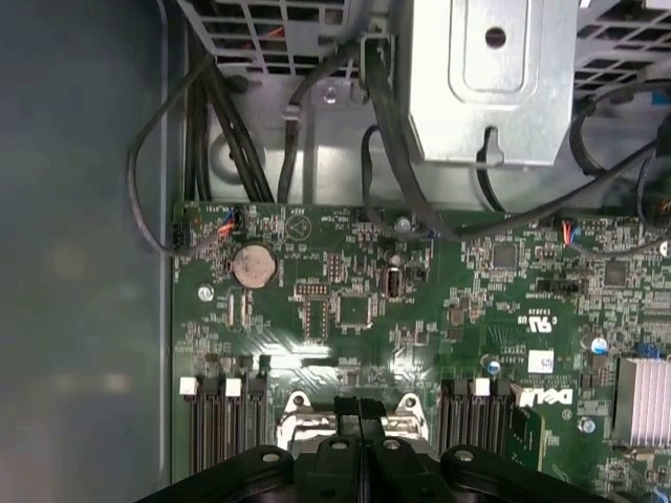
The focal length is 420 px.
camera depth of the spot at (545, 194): 220 millimeters
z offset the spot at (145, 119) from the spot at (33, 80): 66 millimeters
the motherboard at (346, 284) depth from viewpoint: 205 millimeters
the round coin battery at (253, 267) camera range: 197 millimeters
